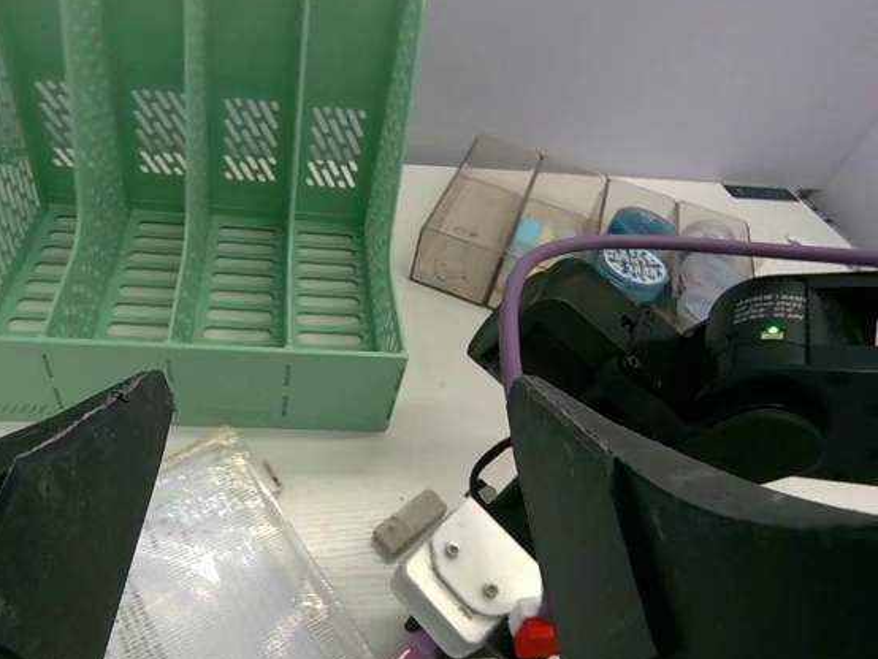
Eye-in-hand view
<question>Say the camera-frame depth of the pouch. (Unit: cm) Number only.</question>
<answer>38.3</answer>
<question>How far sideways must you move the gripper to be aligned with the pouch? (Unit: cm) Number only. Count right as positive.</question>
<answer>-8.4</answer>
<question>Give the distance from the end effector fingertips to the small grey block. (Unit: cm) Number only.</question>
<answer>30.8</answer>
